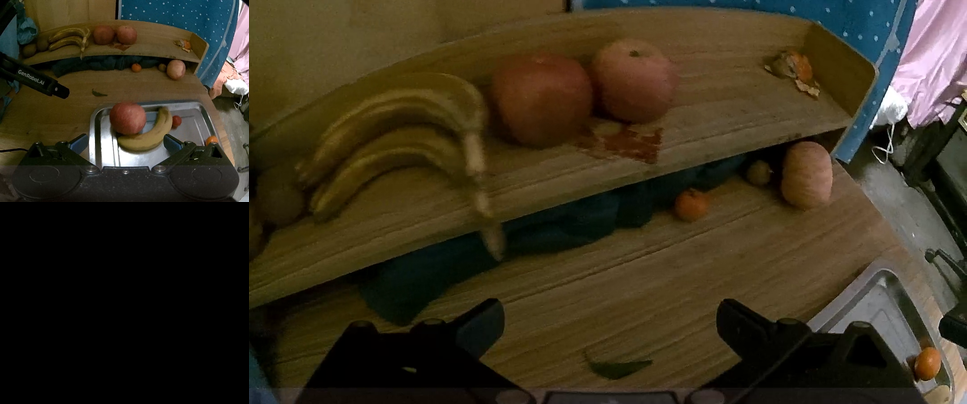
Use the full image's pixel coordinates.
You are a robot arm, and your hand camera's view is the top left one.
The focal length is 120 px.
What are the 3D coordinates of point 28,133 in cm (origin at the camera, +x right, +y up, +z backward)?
(-24.2, -6.5, -21.0)

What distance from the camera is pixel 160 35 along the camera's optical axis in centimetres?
35.0

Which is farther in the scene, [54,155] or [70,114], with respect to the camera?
[70,114]

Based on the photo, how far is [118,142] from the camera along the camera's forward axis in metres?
0.209

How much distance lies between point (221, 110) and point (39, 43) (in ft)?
6.202

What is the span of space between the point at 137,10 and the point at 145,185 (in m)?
0.426

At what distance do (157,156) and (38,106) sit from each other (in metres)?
0.321

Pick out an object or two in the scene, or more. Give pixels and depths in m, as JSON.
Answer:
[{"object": "banana", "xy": [149, 136], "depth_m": 0.201}]

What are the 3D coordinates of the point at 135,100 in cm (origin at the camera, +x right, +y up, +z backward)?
(2.5, 1.6, -28.5)

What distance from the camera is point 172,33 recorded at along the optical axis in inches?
13.46

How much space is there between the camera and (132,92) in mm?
301

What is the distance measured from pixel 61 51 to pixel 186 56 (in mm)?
404

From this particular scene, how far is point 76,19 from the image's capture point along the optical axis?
28.6 centimetres

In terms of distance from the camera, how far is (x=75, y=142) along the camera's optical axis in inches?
3.66

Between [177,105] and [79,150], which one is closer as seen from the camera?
[79,150]

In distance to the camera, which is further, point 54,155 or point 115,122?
point 115,122

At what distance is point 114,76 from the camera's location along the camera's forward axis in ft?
1.088

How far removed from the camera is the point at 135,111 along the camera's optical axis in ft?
0.639
